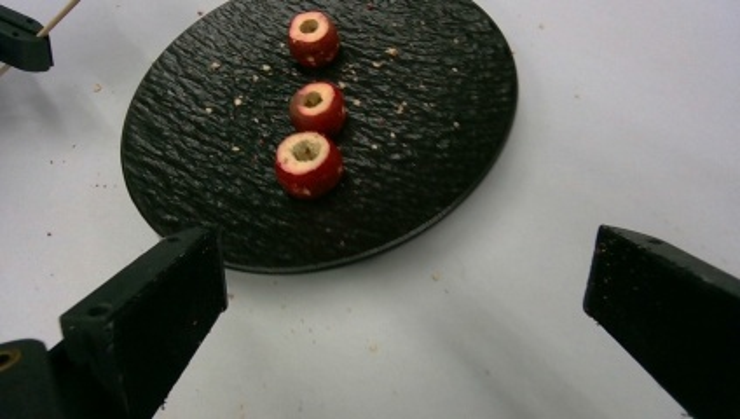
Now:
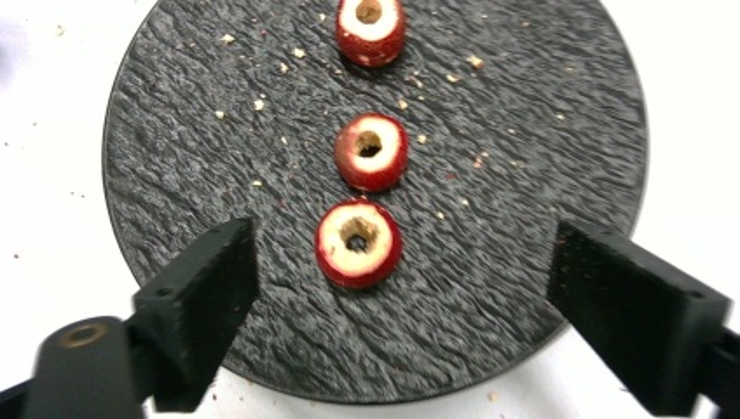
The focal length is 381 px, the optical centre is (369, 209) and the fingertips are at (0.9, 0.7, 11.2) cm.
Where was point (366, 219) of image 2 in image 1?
[311, 141]
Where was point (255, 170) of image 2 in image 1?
[235, 141]
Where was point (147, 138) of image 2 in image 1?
[155, 129]
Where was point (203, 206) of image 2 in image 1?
[194, 168]
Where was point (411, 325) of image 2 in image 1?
[353, 216]
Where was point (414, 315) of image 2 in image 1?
[356, 208]
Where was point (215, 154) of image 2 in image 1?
[205, 135]
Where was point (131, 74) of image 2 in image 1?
[146, 91]
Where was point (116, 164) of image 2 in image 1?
[131, 144]
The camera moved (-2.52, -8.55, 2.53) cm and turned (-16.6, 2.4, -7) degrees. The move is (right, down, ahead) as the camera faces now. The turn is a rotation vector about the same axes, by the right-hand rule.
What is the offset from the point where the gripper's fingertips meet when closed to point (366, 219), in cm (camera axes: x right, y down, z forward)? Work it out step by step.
Match in image 1: (311, 141)
Lens distortion: small
With the camera's turn undone = (311, 141) rotated by (16.6, -2.4, 7) degrees = (304, 8)
Shift in y = 8 − 219 = -211 px
Pixels from centre = 8 − 209 = -201 px
Depth = (focal length × move down − pixels from centre × move ahead) ÷ shift = (381 × (-8.55) − (-201) × 2.53) ÷ (-211) = (-3257.55 − (-508.53)) ÷ (-211) = -2749.02 ÷ (-211) = 13.0 cm
Right of the camera = (x − centre x) × depth ÷ focal length = (366 − 369) × 13.0 ÷ 381 = -0.1 cm
Down from the camera = (y − centre y) × depth ÷ focal length = (219 − 209) × 13.0 ÷ 381 = 0.3 cm
From the fingertips = (right, down, depth) − fingertips = (-0.1, 0.3, 13.0) − (0.9, 0.7, 11.2) = (-1.0, -0.4, 1.8) cm
Between the fingers? no
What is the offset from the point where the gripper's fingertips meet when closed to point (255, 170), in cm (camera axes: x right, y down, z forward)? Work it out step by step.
Match in image 1: (235, 141)
Lens distortion: small
With the camera's turn undone = (235, 141) rotated by (16.6, -2.4, 7) degrees = (219, -5)
Shift in y = -5 − 170 = -175 px
Pixels from centre = -5 − 209 = -214 px
Depth = (focal length × move down − pixels from centre × move ahead) ÷ shift = (381 × (-8.55) − (-214) × 2.53) ÷ (-175) = (-3257.55 − (-541.42)) ÷ (-175) = -2716.13 ÷ (-175) = 15.5 cm
Right of the camera = (x − centre x) × depth ÷ focal length = (255 − 369) × 15.5 ÷ 381 = -4.6 cm
Down from the camera = (y − centre y) × depth ÷ focal length = (170 − 209) × 15.5 ÷ 381 = -1.6 cm
From the fingertips = (right, down, depth) − fingertips = (-4.6, -1.6, 15.5) − (0.9, 0.7, 11.2) = (-5.5, -2.3, 4.3) cm
Between the fingers? no
